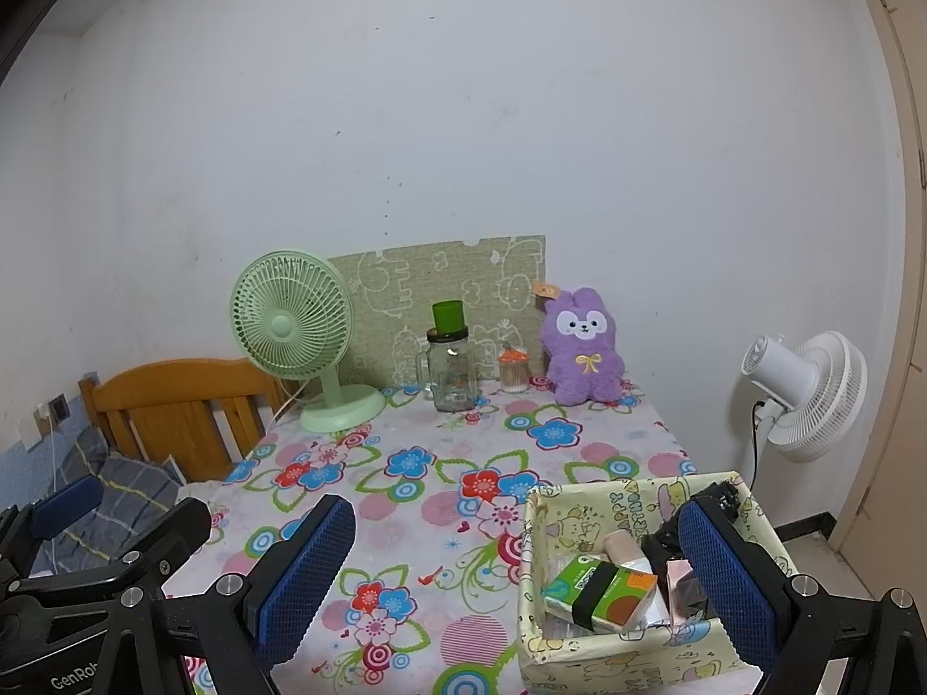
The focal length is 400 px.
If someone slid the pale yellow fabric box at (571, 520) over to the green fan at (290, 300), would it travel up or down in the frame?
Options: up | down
up

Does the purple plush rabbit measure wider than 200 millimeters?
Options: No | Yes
No

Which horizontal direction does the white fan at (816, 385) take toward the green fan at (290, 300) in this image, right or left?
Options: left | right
left

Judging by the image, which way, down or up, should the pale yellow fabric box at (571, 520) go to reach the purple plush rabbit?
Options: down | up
up

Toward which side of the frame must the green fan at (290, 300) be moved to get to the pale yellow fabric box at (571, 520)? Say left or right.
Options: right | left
right

